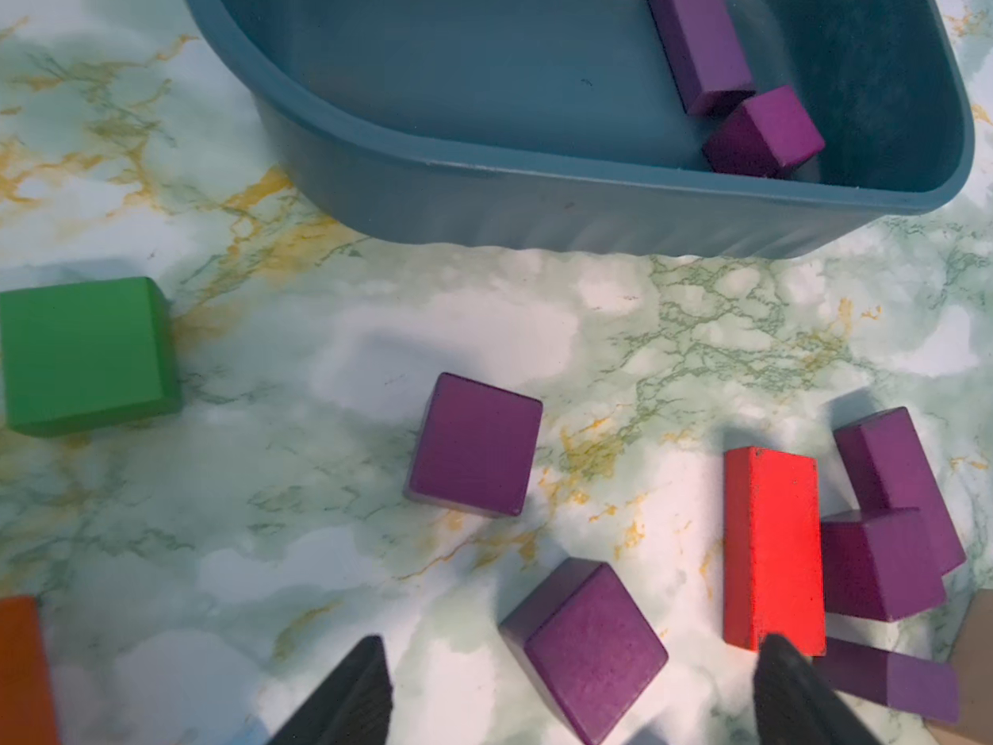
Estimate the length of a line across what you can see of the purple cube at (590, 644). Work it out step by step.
Actual size ≈ 3.1 cm
Opposite edges: (538, 690), (636, 605)
Size in the image = √((636 − 538)² + (690 − 605)²) = 130 px
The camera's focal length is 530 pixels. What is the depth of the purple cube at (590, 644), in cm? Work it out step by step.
Depth = focal length × actual size ÷ size in the image = 530 × 3.1 ÷ 130 = 12.6 cm
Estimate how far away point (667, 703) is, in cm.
16.7
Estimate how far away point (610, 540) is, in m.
0.17
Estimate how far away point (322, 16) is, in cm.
18.2
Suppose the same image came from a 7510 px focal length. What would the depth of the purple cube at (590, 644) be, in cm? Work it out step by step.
Depth = focal length × actual size ÷ size in the image = 7510 × 3.1 ÷ 130 = 179.1 cm
